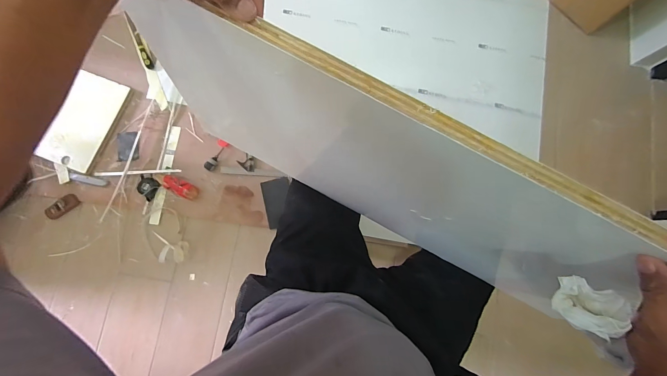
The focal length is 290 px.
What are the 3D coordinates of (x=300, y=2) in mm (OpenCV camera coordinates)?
(-143, -797, 1267)

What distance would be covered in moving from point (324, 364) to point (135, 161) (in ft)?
3.85

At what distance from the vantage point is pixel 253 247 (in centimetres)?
110.8

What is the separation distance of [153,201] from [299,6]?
1.00 metres

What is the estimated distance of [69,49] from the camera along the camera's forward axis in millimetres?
229

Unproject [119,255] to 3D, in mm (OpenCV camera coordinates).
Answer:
(-800, 253, 1100)

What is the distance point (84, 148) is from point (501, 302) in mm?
1764

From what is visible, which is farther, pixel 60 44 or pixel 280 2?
pixel 280 2

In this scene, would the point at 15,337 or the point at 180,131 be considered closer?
the point at 15,337

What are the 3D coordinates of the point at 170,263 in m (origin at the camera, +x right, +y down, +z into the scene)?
(-0.614, 0.285, 1.106)

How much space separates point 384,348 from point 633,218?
295 millimetres

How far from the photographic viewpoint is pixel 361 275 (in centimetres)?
51.9

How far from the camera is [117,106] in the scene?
46.06 inches

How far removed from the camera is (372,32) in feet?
4.32

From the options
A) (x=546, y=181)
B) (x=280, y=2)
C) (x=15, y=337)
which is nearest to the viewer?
(x=15, y=337)

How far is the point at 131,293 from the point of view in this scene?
43.51 inches

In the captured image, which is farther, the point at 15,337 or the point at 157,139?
the point at 157,139

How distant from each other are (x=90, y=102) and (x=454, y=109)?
4.829ft

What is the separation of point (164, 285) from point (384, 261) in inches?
33.11

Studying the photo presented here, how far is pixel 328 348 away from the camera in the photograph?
0.32m

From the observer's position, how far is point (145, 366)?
1.05 m

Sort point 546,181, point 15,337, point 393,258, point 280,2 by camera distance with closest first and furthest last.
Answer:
1. point 15,337
2. point 546,181
3. point 393,258
4. point 280,2

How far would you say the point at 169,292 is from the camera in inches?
43.09
